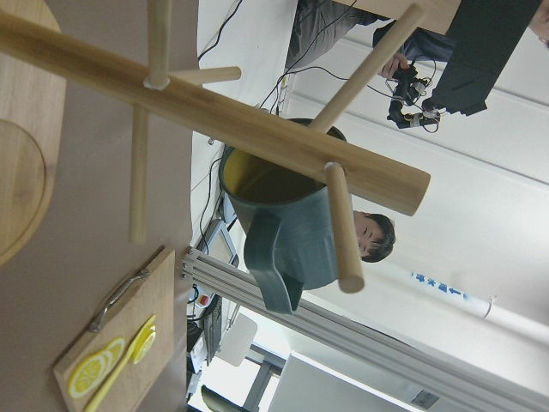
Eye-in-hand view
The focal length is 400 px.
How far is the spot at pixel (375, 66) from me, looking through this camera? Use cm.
15.4 cm.

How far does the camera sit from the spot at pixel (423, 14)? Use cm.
16.7 cm.

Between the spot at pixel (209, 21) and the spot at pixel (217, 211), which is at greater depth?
The spot at pixel (217, 211).

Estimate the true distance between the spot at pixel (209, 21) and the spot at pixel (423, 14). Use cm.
58.5 cm.

